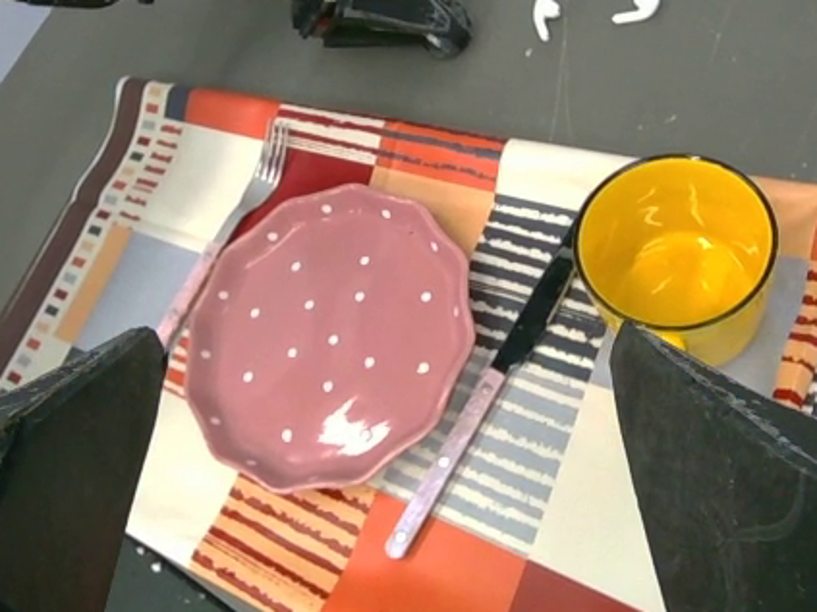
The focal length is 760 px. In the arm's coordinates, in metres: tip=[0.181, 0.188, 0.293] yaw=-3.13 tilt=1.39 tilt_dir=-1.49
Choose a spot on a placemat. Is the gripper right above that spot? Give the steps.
Placemat: pixel (524, 591)
Going straight down, the gripper lands at: (589, 532)
Error right in the image: about -0.035 m
Error up in the image: about -0.026 m
Image right, in the arm's axes = (cos(yaw), sin(yaw)) = (cos(-3.13), sin(-3.13)) = (-1.000, -0.012)
Image up, in the arm's axes = (-sin(yaw), cos(yaw)) = (0.012, -1.000)
Move = error right * image right + error up * image up = -0.035 * (-1.000, -0.012) + (-0.026) * (0.012, -1.000) = (0.035, 0.026) m
New position = tip + move = (0.181, 0.188) + (0.035, 0.026) = (0.216, 0.214) m
Distance to move = sqrt(0.035^2 + 0.026^2) = 0.044 m
Lined up (within 0.02 m)? 0.044 >= 0.02, so no
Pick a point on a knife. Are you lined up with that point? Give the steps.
Knife: pixel (545, 300)
Going straight down, the gripper lands at: (589, 532)
Error right in the image: about -0.009 m
Error up in the image: about 0.127 m
Image right, in the arm's axes = (cos(yaw), sin(yaw)) = (cos(-3.13), sin(-3.13)) = (-1.000, -0.012)
Image up, in the arm's axes = (-sin(yaw), cos(yaw)) = (0.012, -1.000)
Move = error right * image right + error up * image up = -0.009 * (-1.000, -0.012) + 0.127 * (0.012, -1.000) = (0.011, -0.127) m
New position = tip + move = (0.181, 0.188) + (0.011, -0.127) = (0.192, 0.061) m
Distance to move = sqrt(0.011^2 + (-0.127)^2) = 0.127 m
Lined up (within 0.02 m)? 0.127 >= 0.02, so no
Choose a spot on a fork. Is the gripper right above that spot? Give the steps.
Fork: pixel (265, 176)
Going straight down, the gripper lands at: (589, 532)
Error right in the image: about -0.204 m
Error up in the image: about 0.258 m
Image right, in the arm's axes = (cos(yaw), sin(yaw)) = (cos(-3.13), sin(-3.13)) = (-1.000, -0.012)
Image up, in the arm's axes = (-sin(yaw), cos(yaw)) = (0.012, -1.000)
Move = error right * image right + error up * image up = -0.204 * (-1.000, -0.012) + 0.258 * (0.012, -1.000) = (0.207, -0.256) m
New position = tip + move = (0.181, 0.188) + (0.207, -0.256) = (0.388, -0.068) m
Distance to move = sqrt(0.207^2 + (-0.256)^2) = 0.329 m
Lined up (within 0.02 m)? 0.329 >= 0.02, so no
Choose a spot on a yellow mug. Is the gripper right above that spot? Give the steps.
Yellow mug: pixel (678, 232)
Going straight down, the gripper lands at: (589, 532)
Error right in the image: about 0.070 m
Error up in the image: about 0.148 m
Image right, in the arm's axes = (cos(yaw), sin(yaw)) = (cos(-3.13), sin(-3.13)) = (-1.000, -0.012)
Image up, in the arm's axes = (-sin(yaw), cos(yaw)) = (0.012, -1.000)
Move = error right * image right + error up * image up = 0.070 * (-1.000, -0.012) + 0.148 * (0.012, -1.000) = (-0.068, -0.149) m
New position = tip + move = (0.181, 0.188) + (-0.068, -0.149) = (0.113, 0.039) m
Distance to move = sqrt((-0.068)^2 + (-0.149)^2) = 0.164 m
Lined up (within 0.02 m)? 0.164 >= 0.02, so no
